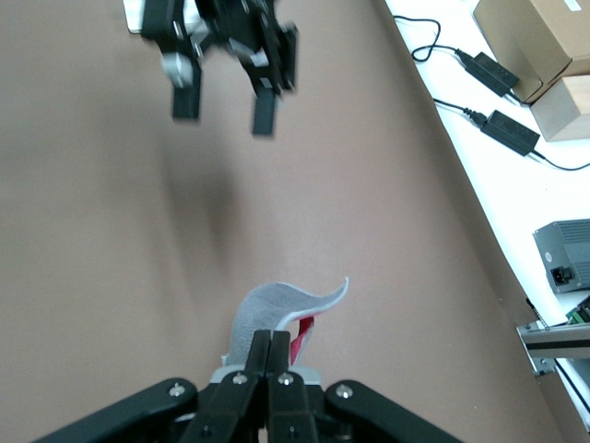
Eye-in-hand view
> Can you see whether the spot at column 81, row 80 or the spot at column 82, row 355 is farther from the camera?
the spot at column 81, row 80
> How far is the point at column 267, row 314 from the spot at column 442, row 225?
52.1 cm
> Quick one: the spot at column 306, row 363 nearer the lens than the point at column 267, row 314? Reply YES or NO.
NO
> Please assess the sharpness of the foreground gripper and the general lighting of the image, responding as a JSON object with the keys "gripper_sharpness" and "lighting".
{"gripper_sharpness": "mostly sharp", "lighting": "bright"}
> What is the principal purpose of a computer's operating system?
An operating system manages the computer's hardware and provides services to the programs that run on it.
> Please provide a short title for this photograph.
Robot Gripper Holding Grey Fabric
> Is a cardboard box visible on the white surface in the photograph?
Yes, it is.
